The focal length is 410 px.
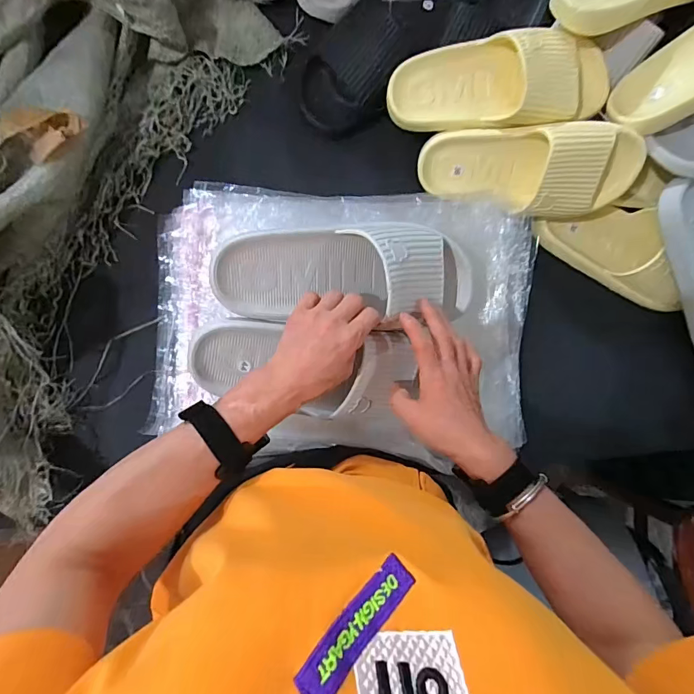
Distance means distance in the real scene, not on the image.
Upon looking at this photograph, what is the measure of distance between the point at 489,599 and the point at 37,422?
48.9 cm

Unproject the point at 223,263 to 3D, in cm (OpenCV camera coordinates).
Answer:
(-11.8, -8.0, 39.8)

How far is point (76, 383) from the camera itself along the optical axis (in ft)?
1.61

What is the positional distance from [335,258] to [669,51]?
1.444 feet

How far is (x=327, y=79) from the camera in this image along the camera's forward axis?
0.53 m

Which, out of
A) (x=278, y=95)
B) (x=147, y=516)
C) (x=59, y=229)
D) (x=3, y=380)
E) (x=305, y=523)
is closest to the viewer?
(x=305, y=523)

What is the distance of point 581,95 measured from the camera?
1.576 ft

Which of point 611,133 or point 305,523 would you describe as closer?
point 305,523

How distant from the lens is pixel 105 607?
0.869 feet

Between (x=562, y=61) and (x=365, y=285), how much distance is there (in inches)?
12.70

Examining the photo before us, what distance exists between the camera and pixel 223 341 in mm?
422

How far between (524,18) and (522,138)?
0.647ft

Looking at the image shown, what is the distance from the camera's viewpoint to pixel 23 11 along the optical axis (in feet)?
1.45

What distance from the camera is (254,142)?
1.754ft

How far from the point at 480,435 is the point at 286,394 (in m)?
0.18

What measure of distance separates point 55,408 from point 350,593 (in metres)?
0.44

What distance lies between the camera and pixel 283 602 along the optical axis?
0.536ft

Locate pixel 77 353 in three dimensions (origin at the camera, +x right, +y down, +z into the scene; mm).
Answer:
(-321, 8, 495)

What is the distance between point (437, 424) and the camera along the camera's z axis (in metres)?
0.37

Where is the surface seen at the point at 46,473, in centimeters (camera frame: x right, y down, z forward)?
(-31.8, 13.5, 43.6)

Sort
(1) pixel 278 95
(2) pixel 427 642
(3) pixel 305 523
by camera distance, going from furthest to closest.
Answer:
(1) pixel 278 95, (3) pixel 305 523, (2) pixel 427 642

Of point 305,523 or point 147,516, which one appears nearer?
point 305,523
